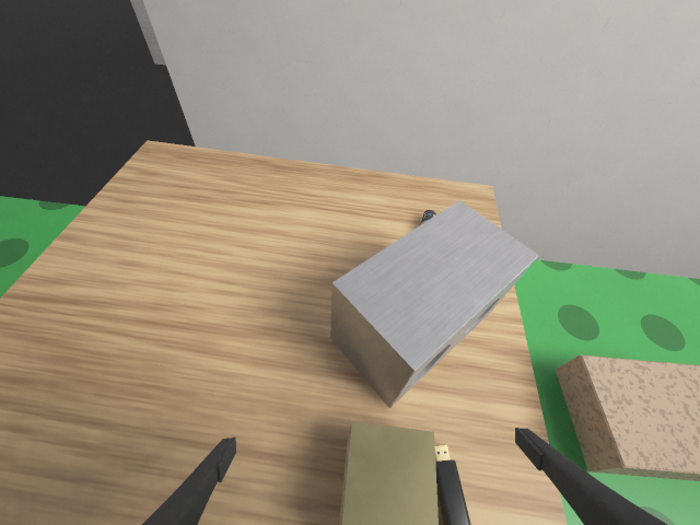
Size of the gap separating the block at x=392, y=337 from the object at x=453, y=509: 2.7 centimetres
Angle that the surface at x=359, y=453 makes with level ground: 0 deg
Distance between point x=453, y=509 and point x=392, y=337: 8.8 centimetres
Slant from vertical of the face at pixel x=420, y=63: 0 deg
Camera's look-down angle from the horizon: 53 deg
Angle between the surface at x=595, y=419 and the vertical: 0 deg
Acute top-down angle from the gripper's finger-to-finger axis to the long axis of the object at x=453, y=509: 87 deg
